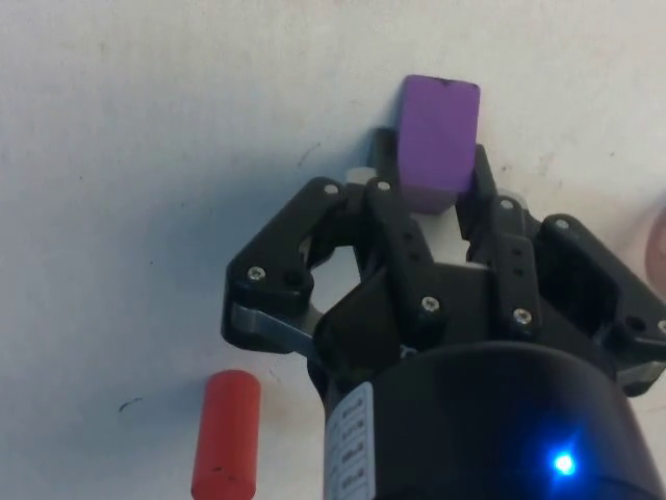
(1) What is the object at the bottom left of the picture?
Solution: A red cylinder
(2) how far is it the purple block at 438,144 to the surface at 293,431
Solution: 7.6 inches
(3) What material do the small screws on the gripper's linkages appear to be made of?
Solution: The screws appear to be made of metal.
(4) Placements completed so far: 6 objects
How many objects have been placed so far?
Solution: 6 objects
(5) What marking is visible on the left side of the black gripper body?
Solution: There is a pale label with dark printed characters on it.
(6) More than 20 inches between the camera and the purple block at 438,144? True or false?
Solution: false
